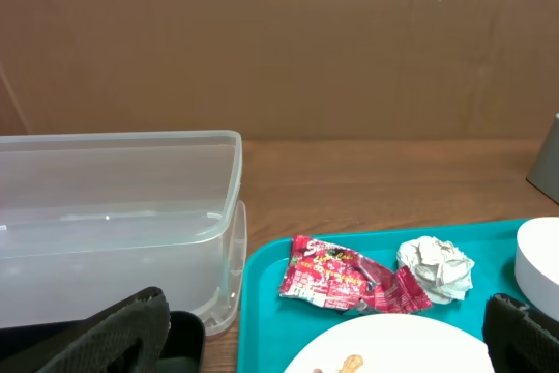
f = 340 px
i need the depth for the red snack wrapper
In m, please. Digits only.
=> 0.30
distance from camera to the teal tray, in m? Digits only.
=> 0.28
Figure out the length of the red snack wrapper. In m, please. Digits only.
=> 0.13
What's the red snack wrapper's width, in m? Digits only.
=> 0.05
I'd like to know the distance between the teal tray at (x=283, y=322) and the red snack wrapper at (x=336, y=279). In m, please. Digits only.
=> 0.06
